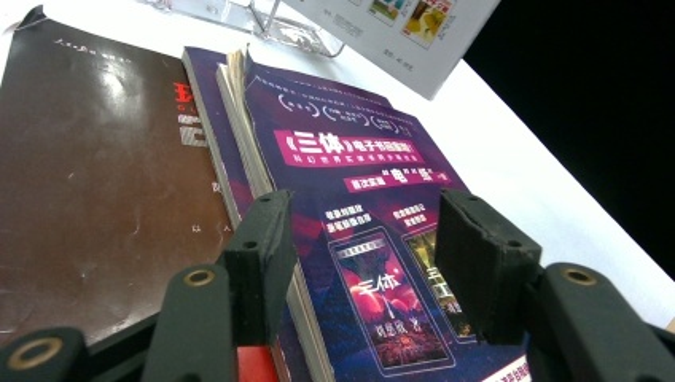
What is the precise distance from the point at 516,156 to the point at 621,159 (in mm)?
451

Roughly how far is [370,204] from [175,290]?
135mm

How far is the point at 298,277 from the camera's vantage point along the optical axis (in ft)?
0.441

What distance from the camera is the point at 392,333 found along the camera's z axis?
13.9 centimetres

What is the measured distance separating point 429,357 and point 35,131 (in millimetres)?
180

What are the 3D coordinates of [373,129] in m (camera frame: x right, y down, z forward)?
(0.026, -0.044, 0.247)

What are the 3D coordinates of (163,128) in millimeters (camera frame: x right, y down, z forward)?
(-86, -31, 170)

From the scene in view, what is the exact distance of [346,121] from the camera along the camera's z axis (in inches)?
9.25

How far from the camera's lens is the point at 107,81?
0.558 ft

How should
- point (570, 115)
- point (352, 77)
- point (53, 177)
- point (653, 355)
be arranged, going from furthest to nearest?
1. point (570, 115)
2. point (352, 77)
3. point (53, 177)
4. point (653, 355)

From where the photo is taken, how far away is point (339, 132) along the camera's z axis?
22.1cm

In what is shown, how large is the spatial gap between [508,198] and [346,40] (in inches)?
8.56

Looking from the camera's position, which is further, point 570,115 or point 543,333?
point 570,115

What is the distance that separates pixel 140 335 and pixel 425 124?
0.335 metres

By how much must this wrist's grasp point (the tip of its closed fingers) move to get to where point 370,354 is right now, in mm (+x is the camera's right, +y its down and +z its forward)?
(3, 53, 15)

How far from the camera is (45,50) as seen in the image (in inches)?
6.39

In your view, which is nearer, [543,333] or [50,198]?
[543,333]

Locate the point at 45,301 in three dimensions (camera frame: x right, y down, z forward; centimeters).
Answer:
(-8.7, 3.3, 10.2)

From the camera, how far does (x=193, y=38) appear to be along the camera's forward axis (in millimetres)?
242

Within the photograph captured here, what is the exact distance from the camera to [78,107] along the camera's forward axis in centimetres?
15.1

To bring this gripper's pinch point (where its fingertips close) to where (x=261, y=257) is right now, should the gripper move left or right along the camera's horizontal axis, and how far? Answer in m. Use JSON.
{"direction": "left", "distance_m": 0.025}

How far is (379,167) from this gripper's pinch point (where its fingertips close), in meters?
0.108

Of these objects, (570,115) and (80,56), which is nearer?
(80,56)

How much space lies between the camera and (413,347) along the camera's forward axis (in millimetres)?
140

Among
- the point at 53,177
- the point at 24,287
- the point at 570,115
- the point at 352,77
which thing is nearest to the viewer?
the point at 24,287

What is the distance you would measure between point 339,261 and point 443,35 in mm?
211

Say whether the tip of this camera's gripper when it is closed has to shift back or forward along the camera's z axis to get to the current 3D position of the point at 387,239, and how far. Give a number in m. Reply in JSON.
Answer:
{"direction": "forward", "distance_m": 0.063}
